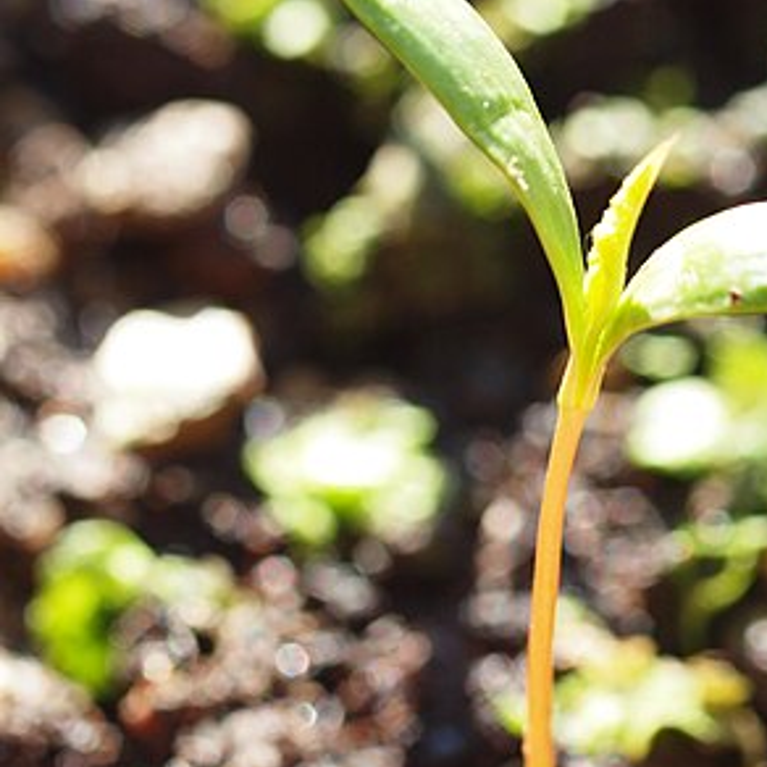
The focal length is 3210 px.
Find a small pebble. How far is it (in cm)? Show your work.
Position in the image: (174, 379)
Endpoints: (95, 411), (256, 345)
Apparent size = sqrt((256 - 95)^2 + (411 - 345)^2) = 174 px
Physical size ≈ 1.1 cm
Depth = focal length * physical size / apparent size = 3210 * 1.1 / 174 = 20.3 cm
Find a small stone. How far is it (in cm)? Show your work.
Position in the image: (166, 166)
Endpoints: (85, 203), (250, 130)
Apparent size = sqrt((250 - 85)^2 + (203 - 130)^2) = 180 px
Physical size ≈ 1.2 cm
Depth = focal length * physical size / apparent size = 3210 * 1.2 / 180 = 21.4 cm
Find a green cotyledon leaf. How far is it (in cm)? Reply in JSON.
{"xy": [403, 30], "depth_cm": 14.2}
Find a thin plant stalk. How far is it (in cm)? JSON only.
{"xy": [542, 710], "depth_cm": 15.4}
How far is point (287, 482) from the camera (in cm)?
19.5
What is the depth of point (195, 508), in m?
0.196
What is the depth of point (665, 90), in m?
0.220
